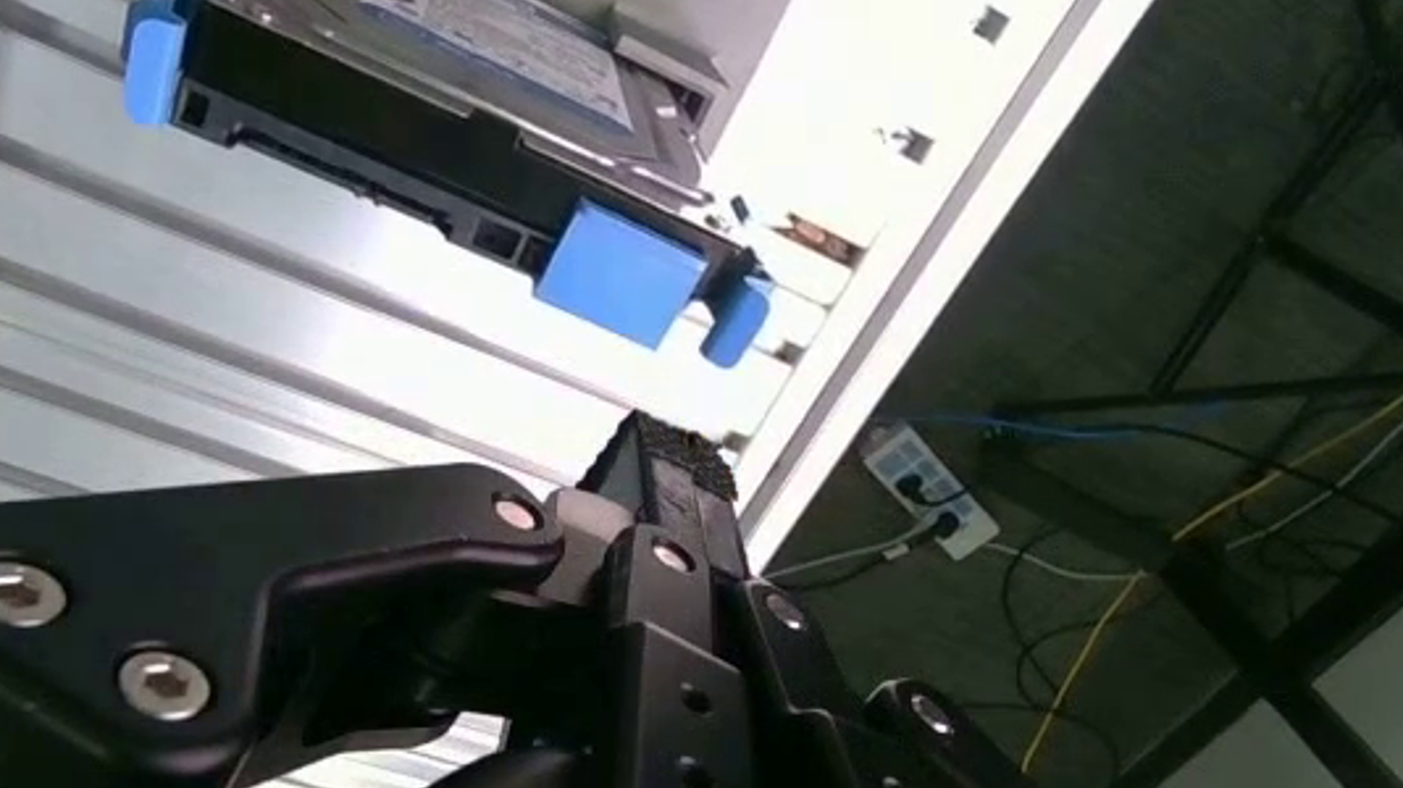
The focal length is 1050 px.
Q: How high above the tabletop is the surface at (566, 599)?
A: 9.9 inches.
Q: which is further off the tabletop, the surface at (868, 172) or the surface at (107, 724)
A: The surface at (107, 724).
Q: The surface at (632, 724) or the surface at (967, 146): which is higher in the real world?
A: The surface at (632, 724).
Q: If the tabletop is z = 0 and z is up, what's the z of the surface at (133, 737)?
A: 11.5 inches.
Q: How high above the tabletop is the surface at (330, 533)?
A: 10.3 inches.
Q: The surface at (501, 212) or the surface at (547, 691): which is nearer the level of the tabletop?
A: The surface at (501, 212).
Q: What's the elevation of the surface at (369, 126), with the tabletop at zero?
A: 6.1 inches.
